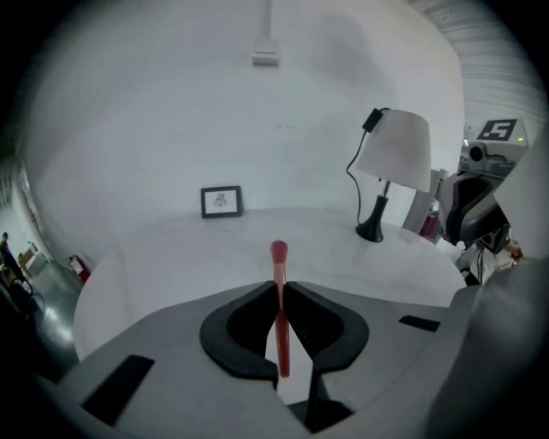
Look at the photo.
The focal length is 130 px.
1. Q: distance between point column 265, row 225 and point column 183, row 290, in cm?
29.1 cm
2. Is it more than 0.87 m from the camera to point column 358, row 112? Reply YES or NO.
NO
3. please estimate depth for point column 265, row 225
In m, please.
0.424 m
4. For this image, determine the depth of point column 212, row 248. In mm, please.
311 mm
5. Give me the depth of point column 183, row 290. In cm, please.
19.2 cm
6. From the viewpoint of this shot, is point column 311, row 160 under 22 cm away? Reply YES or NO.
NO
